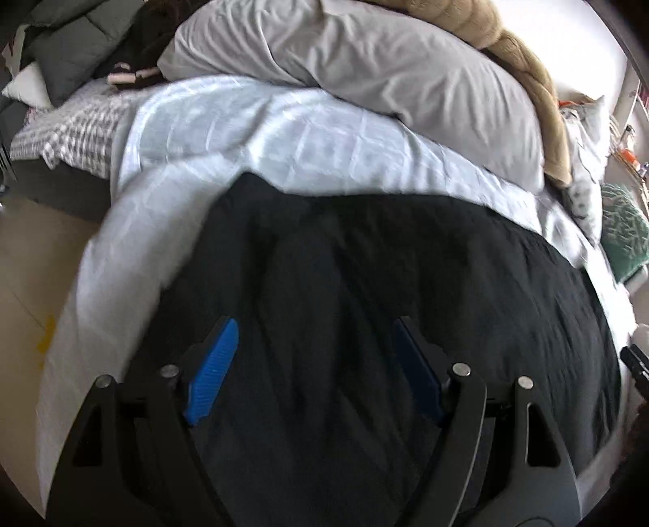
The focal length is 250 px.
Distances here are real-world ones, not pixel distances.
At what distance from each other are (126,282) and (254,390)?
0.153 m

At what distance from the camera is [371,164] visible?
313 mm

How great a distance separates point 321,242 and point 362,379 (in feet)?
0.367

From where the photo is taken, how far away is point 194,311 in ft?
0.527

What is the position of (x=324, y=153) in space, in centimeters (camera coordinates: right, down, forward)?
(1.1, -14.1, 31.0)

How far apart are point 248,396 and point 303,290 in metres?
0.085

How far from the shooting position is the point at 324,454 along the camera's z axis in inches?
4.67

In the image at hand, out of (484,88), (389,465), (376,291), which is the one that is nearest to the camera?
(389,465)

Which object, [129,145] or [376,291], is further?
[129,145]

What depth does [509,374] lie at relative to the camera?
151 mm

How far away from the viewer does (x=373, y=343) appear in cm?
16.2

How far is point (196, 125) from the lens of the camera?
0.307m

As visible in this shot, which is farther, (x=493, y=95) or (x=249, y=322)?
(x=493, y=95)

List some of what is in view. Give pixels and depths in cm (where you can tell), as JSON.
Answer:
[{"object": "pale checked bedspread", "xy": [227, 121], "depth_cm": 31.2}, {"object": "grey pillow", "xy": [364, 68], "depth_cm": 32.5}, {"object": "tan floor", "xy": [24, 260]}, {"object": "black garment", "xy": [364, 291], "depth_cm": 18.5}]

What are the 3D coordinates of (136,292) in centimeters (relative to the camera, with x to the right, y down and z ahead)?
(-15.8, 3.0, 17.5)

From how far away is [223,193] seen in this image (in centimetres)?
22.6

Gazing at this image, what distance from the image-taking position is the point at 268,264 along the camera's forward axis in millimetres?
187

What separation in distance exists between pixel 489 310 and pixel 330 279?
0.144 m
